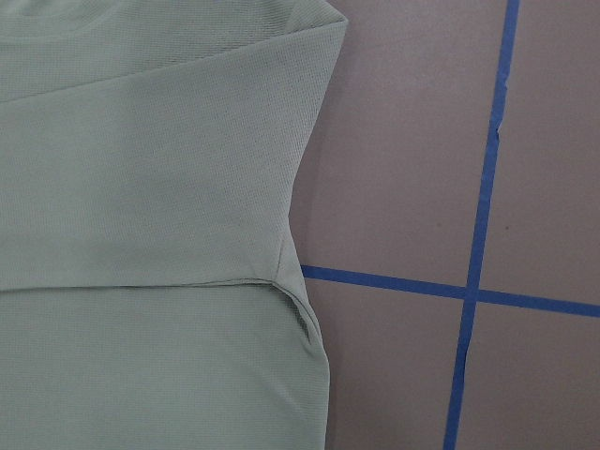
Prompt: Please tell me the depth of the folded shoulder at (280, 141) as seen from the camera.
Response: 35.0 cm

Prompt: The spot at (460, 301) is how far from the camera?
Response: 35.2 cm

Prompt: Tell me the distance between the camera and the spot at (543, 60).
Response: 35.4 cm

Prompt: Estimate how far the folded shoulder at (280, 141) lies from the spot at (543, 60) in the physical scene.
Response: 22.5 cm

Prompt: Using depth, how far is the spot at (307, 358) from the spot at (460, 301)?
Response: 13.3 cm

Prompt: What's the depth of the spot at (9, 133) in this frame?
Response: 34.8 cm

